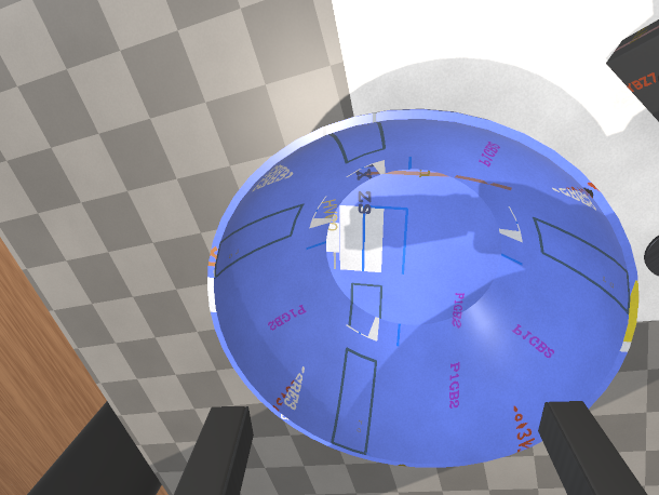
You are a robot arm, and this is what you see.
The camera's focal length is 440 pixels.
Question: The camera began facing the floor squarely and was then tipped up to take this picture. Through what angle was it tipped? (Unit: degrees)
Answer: 29

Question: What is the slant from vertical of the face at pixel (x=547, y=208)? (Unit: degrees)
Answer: 32

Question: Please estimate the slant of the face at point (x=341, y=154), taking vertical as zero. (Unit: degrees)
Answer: 32

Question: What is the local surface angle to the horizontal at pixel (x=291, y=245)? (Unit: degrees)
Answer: 53

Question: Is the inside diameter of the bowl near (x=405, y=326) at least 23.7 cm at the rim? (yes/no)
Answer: No

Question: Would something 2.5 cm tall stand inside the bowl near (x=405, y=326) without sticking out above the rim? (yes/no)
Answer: Yes

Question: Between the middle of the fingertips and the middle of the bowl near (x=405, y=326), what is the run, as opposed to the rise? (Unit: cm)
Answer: 0.6

